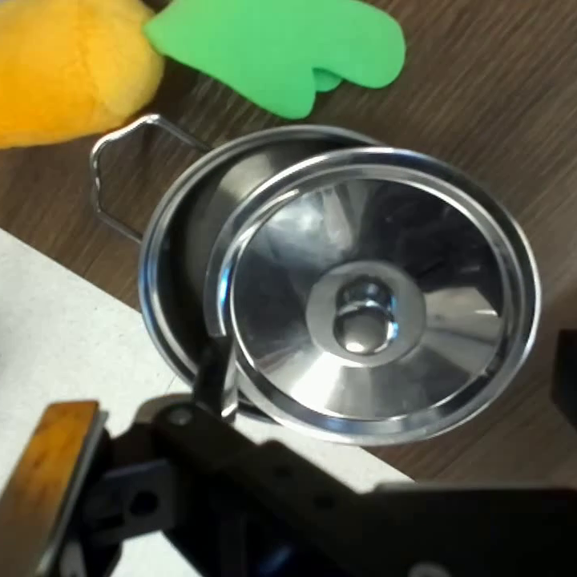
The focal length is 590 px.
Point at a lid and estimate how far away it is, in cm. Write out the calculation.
Pixel: (378, 297)
Opposite edges: (217, 295), (538, 295)
Apparent size = 538 - 217 = 321 px
True size: about 9.3 cm
Distance from the camera = focal length * true size / apparent size = 590 * 9.3 / 321 = 17.1 cm
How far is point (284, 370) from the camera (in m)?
0.187
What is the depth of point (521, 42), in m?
0.173
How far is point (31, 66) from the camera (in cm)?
14.5
